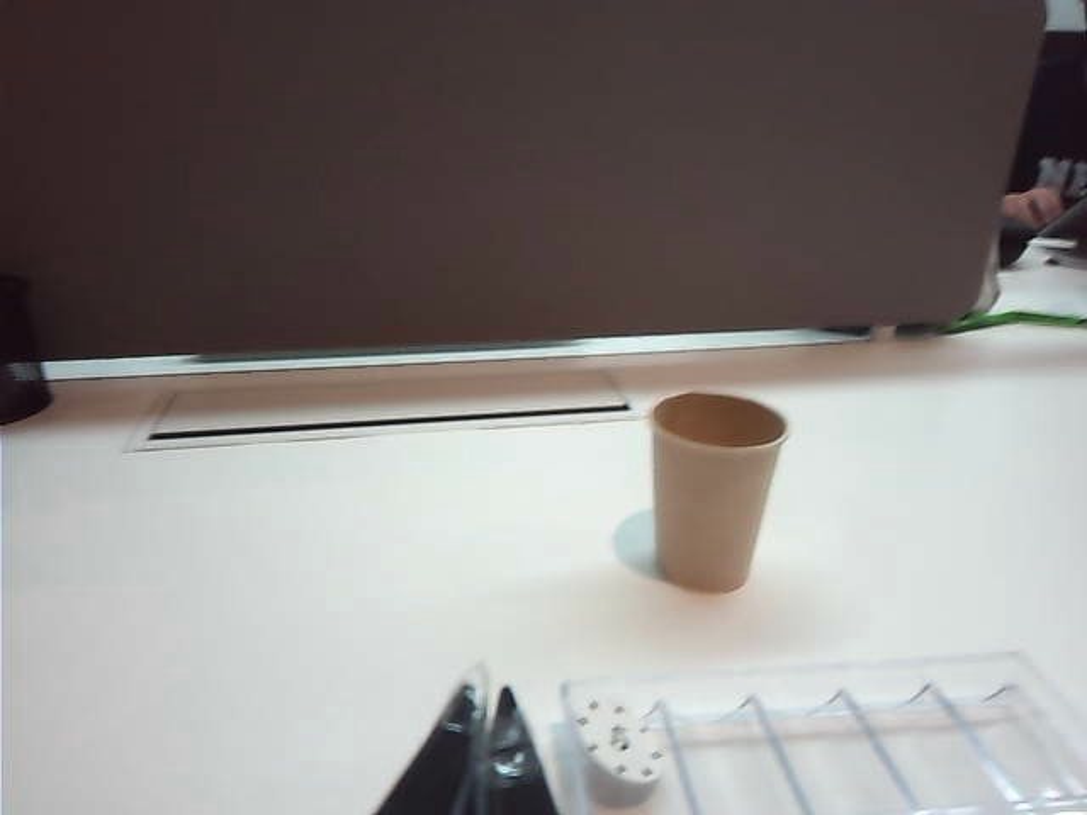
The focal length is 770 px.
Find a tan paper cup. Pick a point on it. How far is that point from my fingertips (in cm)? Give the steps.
Where the fingertips would meet: pixel (482, 718), depth ~ 9.5 cm
Tan paper cup: pixel (697, 525), depth ~ 39.6 cm
Ahead = object depth - fingertip depth = 39.6 - 9.5 = 30.1 cm
Right of the fingertips ~ 8.1 cm
Down from the fingertips ~ 2.2 cm
Distance = sqrt(ahead**2 + right**2 + down**2) = sqrt(30.1**2 + 8.1**2 + 2.2**2) = 31.2 cm
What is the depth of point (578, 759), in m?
0.313
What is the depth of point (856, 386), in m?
0.702
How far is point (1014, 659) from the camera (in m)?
0.372
